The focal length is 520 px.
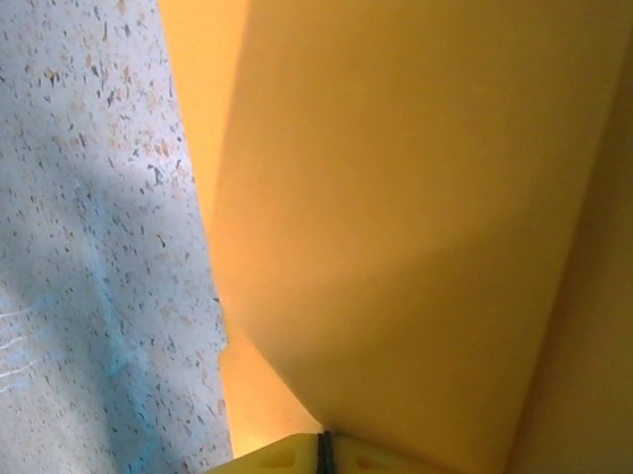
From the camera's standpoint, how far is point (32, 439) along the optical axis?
0.912 feet

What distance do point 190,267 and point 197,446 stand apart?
53 mm

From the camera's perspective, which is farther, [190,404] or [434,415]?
[190,404]

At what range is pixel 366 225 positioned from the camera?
71 mm

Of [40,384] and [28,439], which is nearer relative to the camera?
[40,384]

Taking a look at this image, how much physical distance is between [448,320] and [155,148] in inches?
2.85

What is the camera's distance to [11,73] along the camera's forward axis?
0.156 meters

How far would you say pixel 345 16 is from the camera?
66 mm

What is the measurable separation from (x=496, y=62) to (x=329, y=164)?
0.087 feet

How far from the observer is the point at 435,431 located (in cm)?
7.2

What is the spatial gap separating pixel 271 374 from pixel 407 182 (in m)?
0.048

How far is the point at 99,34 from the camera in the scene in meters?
0.113

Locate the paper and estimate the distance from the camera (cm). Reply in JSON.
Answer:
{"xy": [424, 210], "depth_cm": 6.5}

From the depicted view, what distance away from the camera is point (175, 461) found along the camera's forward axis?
5.69 inches

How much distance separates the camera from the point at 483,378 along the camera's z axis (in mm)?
65

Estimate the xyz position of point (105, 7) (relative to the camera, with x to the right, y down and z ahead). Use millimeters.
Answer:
(-43, -47, 109)

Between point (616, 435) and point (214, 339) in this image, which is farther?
point (214, 339)

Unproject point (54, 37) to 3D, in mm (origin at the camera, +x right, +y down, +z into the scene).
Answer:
(-64, -49, 129)
